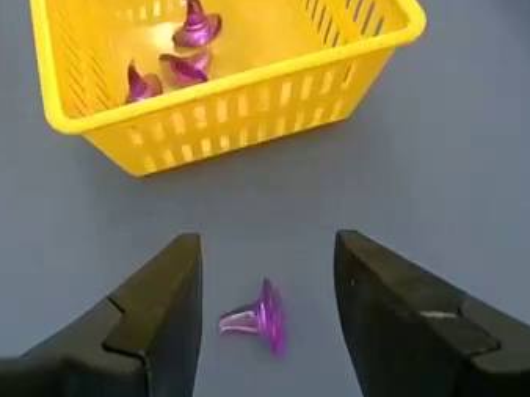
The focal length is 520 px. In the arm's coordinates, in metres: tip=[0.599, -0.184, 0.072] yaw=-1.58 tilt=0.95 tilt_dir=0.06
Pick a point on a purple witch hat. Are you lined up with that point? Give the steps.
Purple witch hat: pixel (256, 319)
Going straight down, the gripper lands at: (268, 348)
Offset right in the picture: about -0.004 m
Offset up in the picture: about 0.009 m
Picture right, in the arm's axes = (cos(yaw), sin(yaw)) = (cos(-1.58), sin(-1.58)) = (-0.009, -1.000)
Picture up, in the arm's axes = (-sin(yaw), cos(yaw)) = (1.000, -0.009)
Move = offset right * picture right + offset up * picture up = -0.004 * (-0.009, -1.000) + 0.009 * (1.000, -0.009) = (0.009, 0.004) m
New position = tip + move = (0.599, -0.184) + (0.009, 0.004) = (0.608, -0.180) m
Length of the move = sqrt(0.009^2 + 0.004^2) = 0.010 m
Lined up (within 0.02 m)? 0.010 < 0.02, so yes
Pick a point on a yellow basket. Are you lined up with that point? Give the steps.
Yellow basket: pixel (218, 30)
Going straight down, the gripper lands at: (268, 348)
Offset right in the picture: about -0.015 m
Offset up in the picture: about 0.134 m
Picture right, in the arm's axes = (cos(yaw), sin(yaw)) = (cos(-1.58), sin(-1.58)) = (-0.009, -1.000)
Picture up, in the arm's axes = (-sin(yaw), cos(yaw)) = (1.000, -0.009)
Move = offset right * picture right + offset up * picture up = -0.015 * (-0.009, -1.000) + 0.134 * (1.000, -0.009) = (0.134, 0.014) m
New position = tip + move = (0.599, -0.184) + (0.134, 0.014) = (0.733, -0.170) m
Length of the move = sqrt(0.134^2 + 0.014^2) = 0.135 m
Lined up (within 0.02 m)? 0.135 >= 0.02, so no
